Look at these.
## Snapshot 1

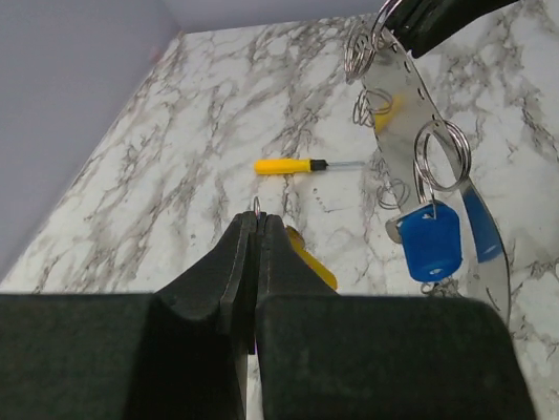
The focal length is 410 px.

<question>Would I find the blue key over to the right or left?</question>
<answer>right</answer>
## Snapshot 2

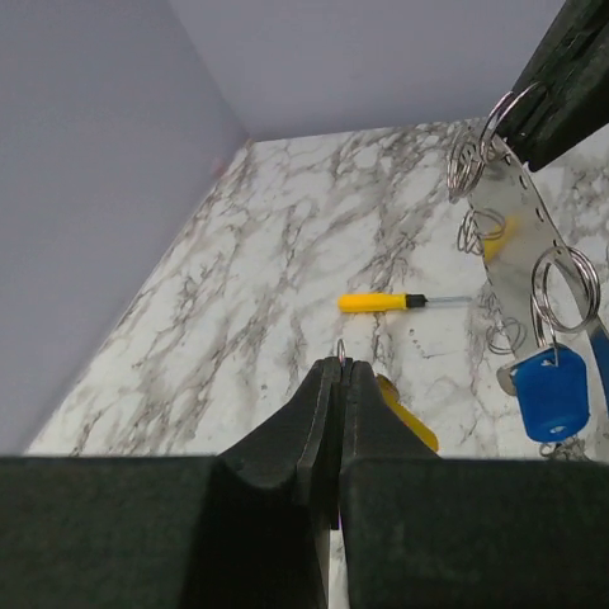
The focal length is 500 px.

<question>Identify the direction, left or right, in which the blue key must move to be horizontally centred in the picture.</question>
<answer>left</answer>
